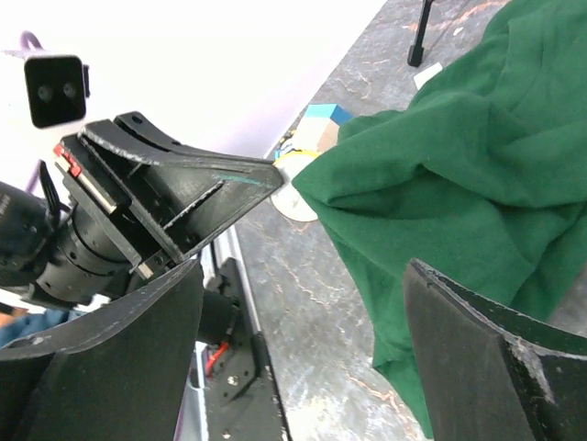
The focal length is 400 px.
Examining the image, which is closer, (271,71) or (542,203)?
(542,203)

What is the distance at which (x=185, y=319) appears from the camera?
0.414 feet

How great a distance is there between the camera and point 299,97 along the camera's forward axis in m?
0.669

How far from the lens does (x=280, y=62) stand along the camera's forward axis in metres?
0.643

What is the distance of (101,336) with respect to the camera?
0.259 ft

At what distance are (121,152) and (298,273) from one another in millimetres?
263

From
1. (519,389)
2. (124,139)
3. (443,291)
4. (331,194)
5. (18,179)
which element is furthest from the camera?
(18,179)

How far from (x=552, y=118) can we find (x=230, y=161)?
20.8cm

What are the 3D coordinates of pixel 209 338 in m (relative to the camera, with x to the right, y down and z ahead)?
(-0.099, 0.141, 0.475)

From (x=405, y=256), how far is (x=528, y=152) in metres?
0.100

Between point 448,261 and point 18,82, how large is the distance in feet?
0.862

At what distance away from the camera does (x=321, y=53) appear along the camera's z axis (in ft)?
2.138

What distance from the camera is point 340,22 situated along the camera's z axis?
630 mm

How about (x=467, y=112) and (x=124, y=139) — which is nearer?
(x=467, y=112)

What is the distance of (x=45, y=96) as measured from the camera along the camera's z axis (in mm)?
241

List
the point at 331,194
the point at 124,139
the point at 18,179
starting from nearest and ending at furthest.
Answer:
1. the point at 331,194
2. the point at 124,139
3. the point at 18,179

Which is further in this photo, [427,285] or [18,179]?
[18,179]

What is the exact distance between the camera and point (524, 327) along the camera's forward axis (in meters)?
0.081

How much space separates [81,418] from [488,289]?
20.0cm

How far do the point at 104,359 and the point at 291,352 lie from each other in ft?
1.147

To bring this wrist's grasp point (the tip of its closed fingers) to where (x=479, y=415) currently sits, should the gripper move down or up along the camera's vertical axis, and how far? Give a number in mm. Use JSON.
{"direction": "down", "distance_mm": 24}

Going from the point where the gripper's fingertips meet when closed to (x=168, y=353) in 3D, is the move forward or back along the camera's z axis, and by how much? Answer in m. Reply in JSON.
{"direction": "back", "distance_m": 0.040}

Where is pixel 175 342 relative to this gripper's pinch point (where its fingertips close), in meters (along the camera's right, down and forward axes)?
(-0.037, 0.018, -0.034)

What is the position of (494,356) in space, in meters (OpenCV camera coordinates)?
(0.039, 0.026, 0.074)

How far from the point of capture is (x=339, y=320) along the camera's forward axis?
374 millimetres

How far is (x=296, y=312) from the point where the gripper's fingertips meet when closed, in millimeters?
288

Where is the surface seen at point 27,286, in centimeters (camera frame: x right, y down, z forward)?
(-19.8, 4.9, 30.0)
